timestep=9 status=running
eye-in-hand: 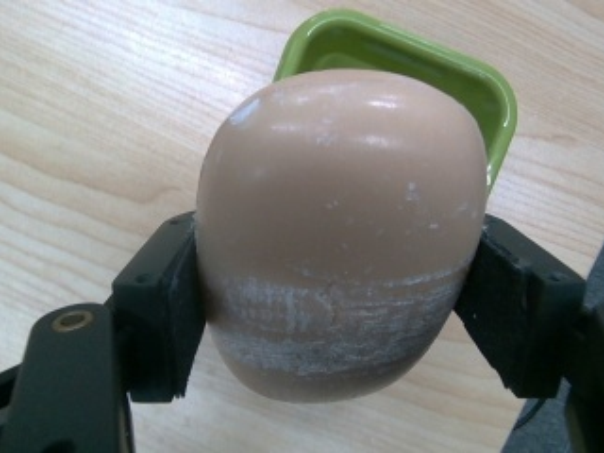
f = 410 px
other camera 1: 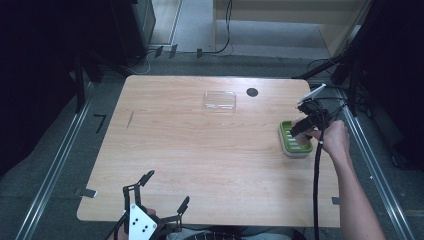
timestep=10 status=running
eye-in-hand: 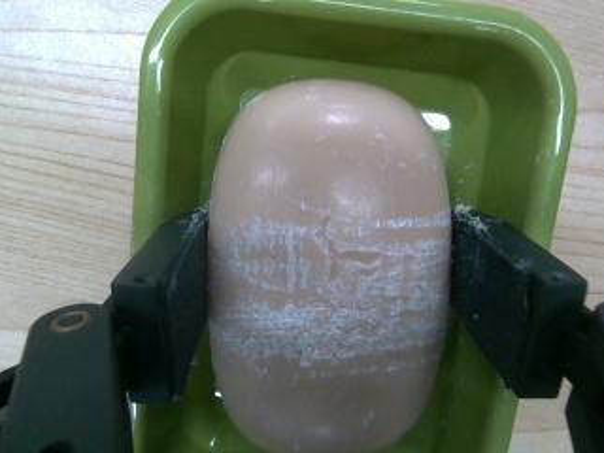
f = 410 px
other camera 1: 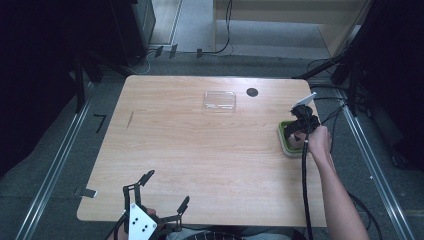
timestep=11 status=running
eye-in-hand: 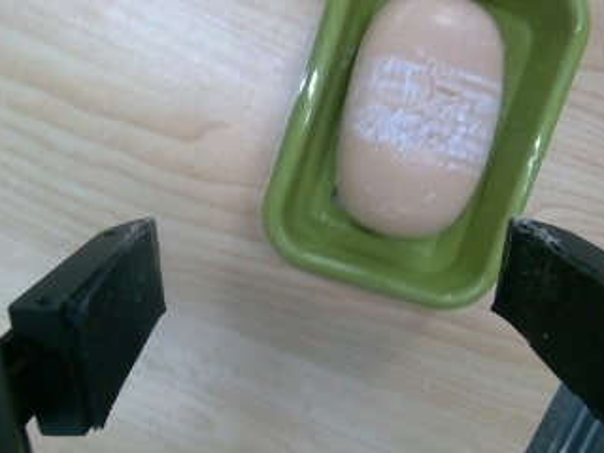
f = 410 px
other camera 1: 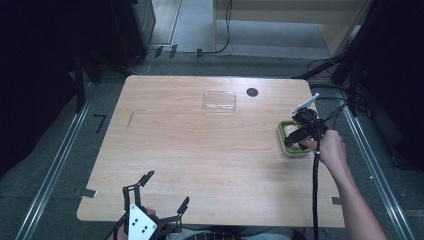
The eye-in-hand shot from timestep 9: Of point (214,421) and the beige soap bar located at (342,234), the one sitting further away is point (214,421).
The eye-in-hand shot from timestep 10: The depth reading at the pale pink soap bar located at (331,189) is 7.6cm.
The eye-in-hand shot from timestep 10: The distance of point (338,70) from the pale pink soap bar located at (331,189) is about 3.8cm.
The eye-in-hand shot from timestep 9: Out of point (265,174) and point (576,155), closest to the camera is point (265,174).
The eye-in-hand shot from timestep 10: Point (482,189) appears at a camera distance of 11.1cm.
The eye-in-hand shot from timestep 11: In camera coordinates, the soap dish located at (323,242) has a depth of 16.1cm.
